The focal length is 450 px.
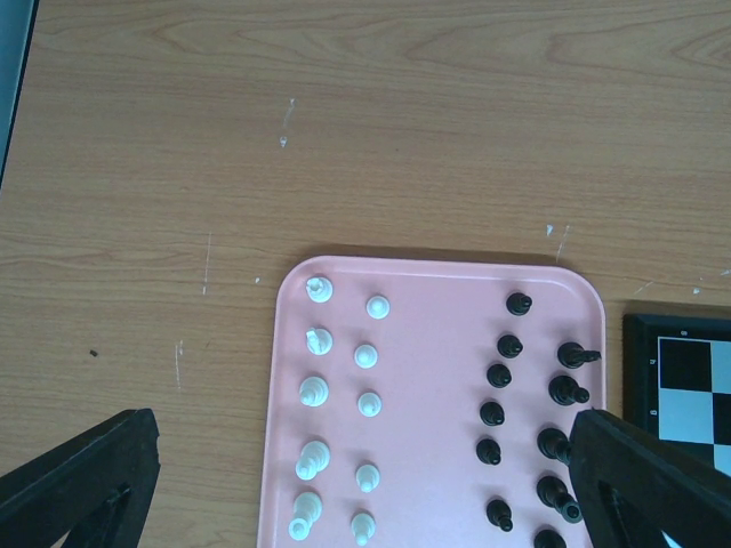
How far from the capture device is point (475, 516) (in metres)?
0.290

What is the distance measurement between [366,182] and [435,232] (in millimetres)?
63

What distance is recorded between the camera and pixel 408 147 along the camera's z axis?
1.084ft

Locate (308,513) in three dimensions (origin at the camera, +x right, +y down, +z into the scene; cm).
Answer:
(-3.4, 15.3, 28.6)

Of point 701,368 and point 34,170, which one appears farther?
point 34,170

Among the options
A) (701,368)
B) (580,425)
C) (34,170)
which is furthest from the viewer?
(34,170)

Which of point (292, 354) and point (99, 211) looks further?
point (99, 211)

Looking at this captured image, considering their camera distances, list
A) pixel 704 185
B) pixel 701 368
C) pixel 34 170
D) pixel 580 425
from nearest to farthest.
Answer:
pixel 580 425 < pixel 701 368 < pixel 704 185 < pixel 34 170

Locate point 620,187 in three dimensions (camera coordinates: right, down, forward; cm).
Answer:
(18.5, -6.3, 31.6)

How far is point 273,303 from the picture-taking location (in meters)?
0.321

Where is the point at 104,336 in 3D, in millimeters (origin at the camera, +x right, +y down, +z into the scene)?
(-189, 44, 326)

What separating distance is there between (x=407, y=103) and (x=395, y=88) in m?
0.015

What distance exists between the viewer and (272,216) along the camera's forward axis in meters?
0.330

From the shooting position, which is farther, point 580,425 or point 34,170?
point 34,170

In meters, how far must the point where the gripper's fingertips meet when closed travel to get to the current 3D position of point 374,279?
0.223

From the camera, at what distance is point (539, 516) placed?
11.31 inches

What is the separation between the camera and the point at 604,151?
321 millimetres

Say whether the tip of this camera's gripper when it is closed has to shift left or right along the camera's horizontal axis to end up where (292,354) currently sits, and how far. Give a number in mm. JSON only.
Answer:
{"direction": "left", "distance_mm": 48}

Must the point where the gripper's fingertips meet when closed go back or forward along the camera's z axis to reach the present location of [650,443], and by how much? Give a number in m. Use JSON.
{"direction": "back", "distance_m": 0.022}

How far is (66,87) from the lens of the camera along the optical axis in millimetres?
357

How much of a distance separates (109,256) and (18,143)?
125mm

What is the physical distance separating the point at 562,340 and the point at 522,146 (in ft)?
0.465

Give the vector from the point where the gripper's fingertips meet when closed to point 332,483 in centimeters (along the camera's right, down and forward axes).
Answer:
(-2.0, 10.4, 20.3)

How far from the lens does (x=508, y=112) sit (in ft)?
1.080

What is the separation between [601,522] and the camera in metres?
0.083

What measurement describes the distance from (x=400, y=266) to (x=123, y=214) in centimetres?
21.4

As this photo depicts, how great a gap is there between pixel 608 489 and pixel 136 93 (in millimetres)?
397
